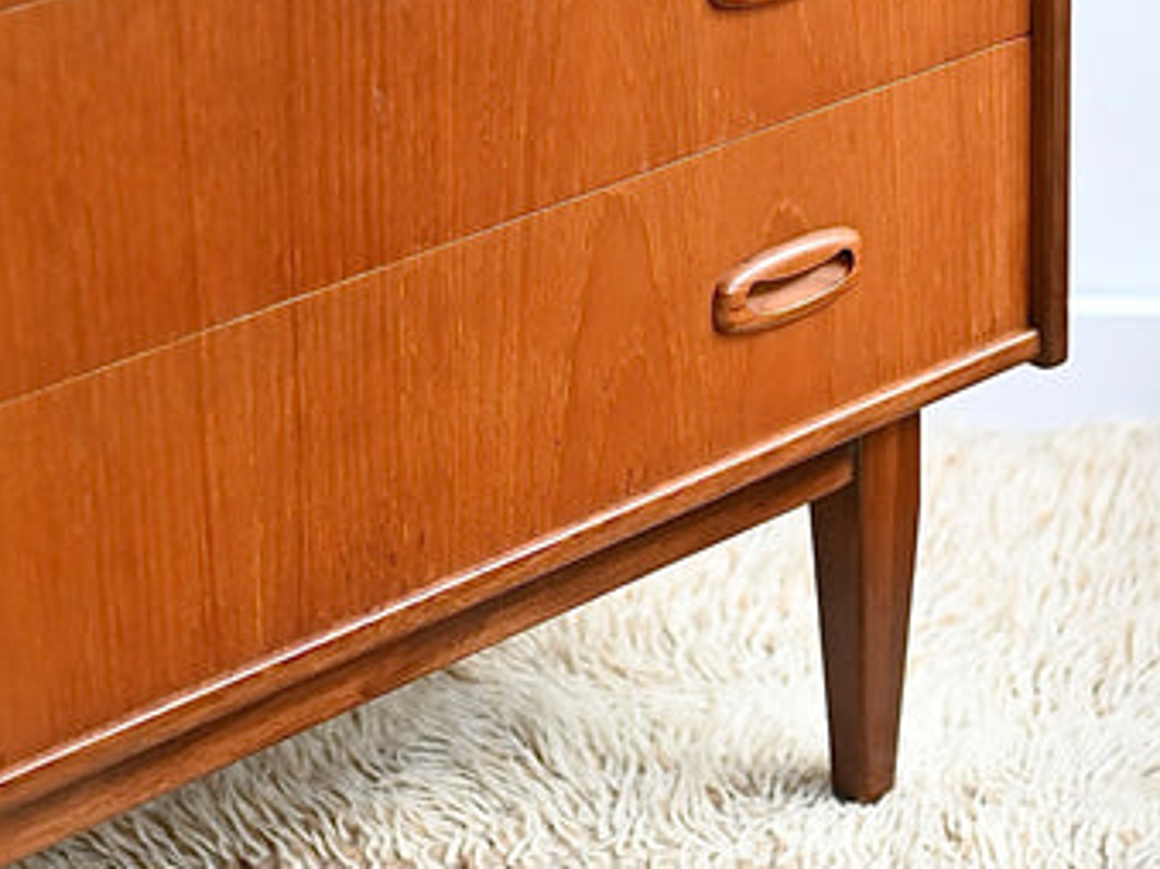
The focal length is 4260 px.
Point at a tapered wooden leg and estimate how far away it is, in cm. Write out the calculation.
Pixel: (867, 603)
Edges: (857, 798), (877, 432)
Apparent size = √((877 - 857)² + (798 - 432)²) = 367 px
True size ≈ 17.3 cm
Depth = focal length × true size / apparent size = 4260 × 17.3 / 367 = 200.8 cm
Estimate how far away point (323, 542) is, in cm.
173.4
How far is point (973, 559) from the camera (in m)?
2.230
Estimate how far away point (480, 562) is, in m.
1.786
